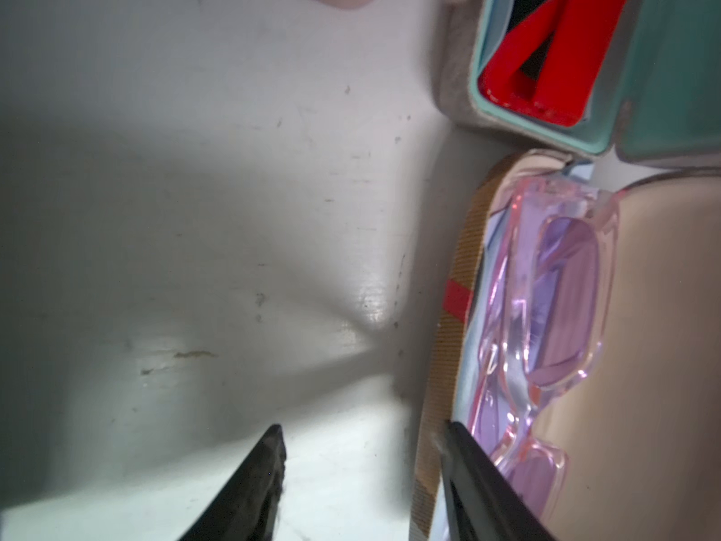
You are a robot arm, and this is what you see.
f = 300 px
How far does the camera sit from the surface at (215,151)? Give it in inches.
I'd estimate 3.2 inches.
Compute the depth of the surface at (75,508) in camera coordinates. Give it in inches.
3.7 inches.
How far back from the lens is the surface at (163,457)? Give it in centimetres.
I'd estimate 9.8 centimetres.
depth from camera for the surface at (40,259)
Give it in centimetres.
Somewhere near 7.7 centimetres.
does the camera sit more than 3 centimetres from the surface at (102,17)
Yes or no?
yes
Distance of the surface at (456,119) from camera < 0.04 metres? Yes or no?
no
